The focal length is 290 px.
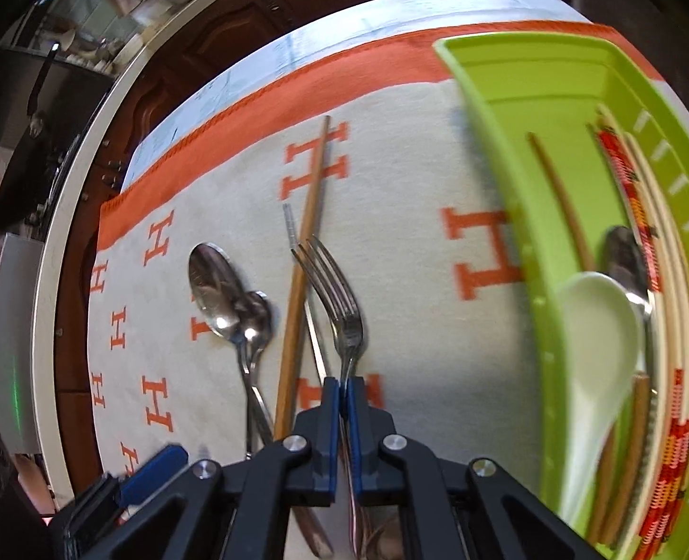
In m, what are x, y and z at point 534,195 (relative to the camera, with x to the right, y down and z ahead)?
(0.085, -0.040, 0.107)

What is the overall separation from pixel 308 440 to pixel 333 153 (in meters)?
0.146

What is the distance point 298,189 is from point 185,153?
0.566ft

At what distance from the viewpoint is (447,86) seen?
0.140m

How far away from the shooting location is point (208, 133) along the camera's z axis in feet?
0.757

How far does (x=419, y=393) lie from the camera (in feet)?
0.364

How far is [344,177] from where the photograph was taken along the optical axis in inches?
5.94

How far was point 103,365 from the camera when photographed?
240mm

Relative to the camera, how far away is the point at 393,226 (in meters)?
0.133

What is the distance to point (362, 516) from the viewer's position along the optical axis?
0.329 ft

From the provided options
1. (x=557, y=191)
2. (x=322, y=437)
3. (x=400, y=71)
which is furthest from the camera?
(x=400, y=71)

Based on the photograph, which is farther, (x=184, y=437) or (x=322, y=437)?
(x=184, y=437)

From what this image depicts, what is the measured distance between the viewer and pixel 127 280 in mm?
241

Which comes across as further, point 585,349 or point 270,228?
point 270,228

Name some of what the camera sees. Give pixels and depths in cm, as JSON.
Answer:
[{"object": "green tray", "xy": [507, 173], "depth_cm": 7.9}, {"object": "fork", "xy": [341, 310], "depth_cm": 13.0}]

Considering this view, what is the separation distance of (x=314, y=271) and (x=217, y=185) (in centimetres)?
12.2

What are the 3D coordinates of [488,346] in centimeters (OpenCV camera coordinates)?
(5.8, 2.6, 10.4)
